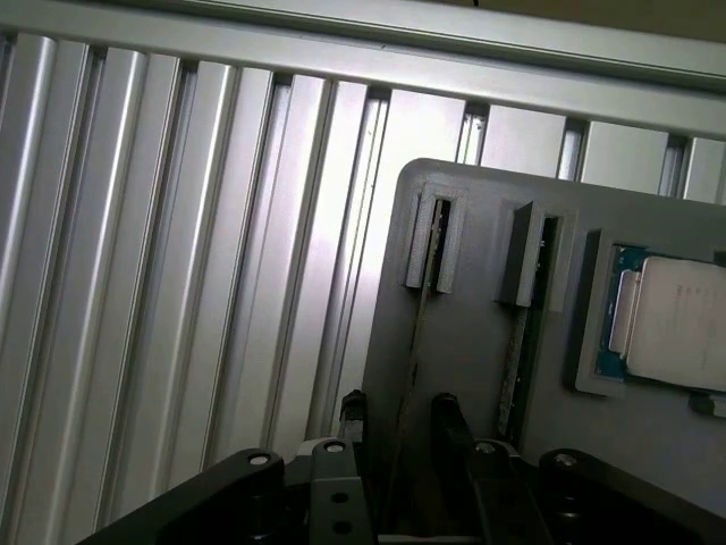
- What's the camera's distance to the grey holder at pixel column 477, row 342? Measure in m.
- 0.168 m
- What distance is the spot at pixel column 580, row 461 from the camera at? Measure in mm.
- 98 mm
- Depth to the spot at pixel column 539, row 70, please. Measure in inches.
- 7.1 in
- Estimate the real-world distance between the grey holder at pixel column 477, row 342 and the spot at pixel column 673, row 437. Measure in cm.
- 7.9 cm
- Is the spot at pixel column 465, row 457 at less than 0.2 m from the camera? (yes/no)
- Yes
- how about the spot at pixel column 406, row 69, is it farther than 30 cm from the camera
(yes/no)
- No
